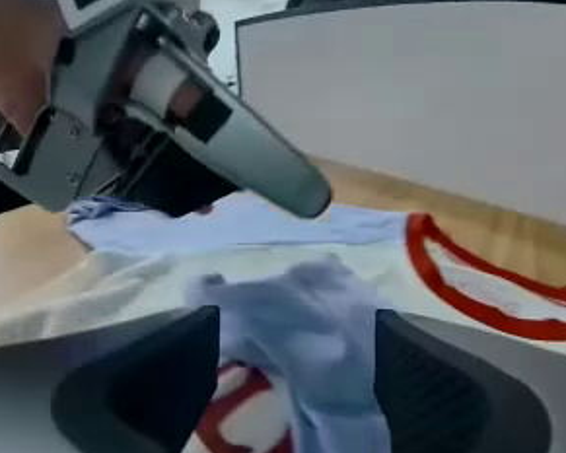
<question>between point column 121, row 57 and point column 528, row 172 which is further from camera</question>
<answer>Point column 528, row 172.</answer>
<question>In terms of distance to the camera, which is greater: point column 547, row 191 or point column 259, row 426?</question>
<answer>Point column 547, row 191.</answer>
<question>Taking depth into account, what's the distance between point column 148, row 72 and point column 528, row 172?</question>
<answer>0.369 m.</answer>
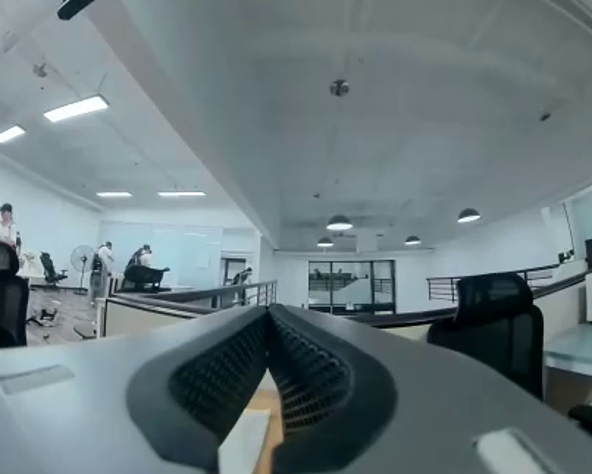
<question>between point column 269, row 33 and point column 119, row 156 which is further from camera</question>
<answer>Point column 119, row 156.</answer>
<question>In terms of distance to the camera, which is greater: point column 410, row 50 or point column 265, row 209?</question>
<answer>Point column 265, row 209.</answer>
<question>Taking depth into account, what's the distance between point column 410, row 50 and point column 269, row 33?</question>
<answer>1.649 m.</answer>
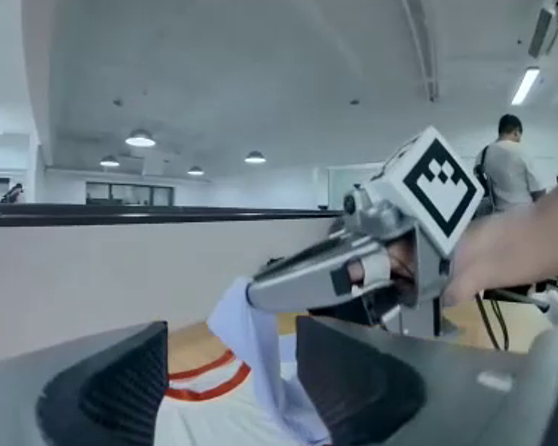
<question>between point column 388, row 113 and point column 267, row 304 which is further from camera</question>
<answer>Point column 388, row 113.</answer>
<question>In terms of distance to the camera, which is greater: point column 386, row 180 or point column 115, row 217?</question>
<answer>Point column 115, row 217.</answer>
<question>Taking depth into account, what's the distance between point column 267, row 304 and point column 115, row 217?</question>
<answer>0.306 m.</answer>
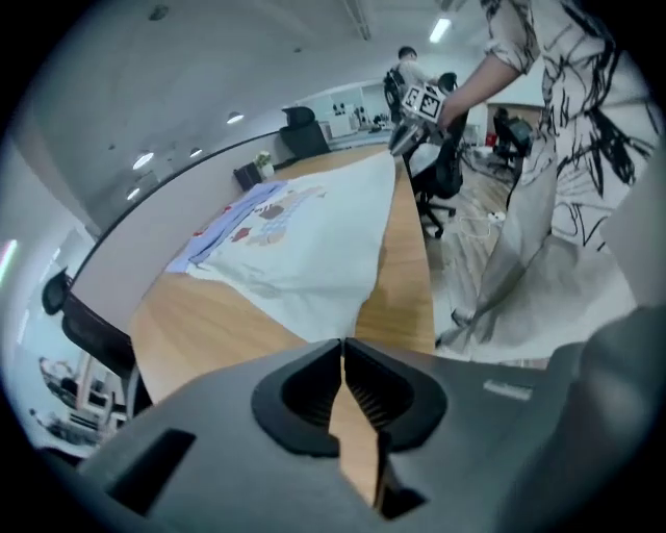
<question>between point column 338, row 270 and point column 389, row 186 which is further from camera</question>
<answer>Point column 389, row 186.</answer>
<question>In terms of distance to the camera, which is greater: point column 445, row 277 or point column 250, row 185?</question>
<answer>Point column 445, row 277.</answer>
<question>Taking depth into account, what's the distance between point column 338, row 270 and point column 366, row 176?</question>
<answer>0.308 m.</answer>
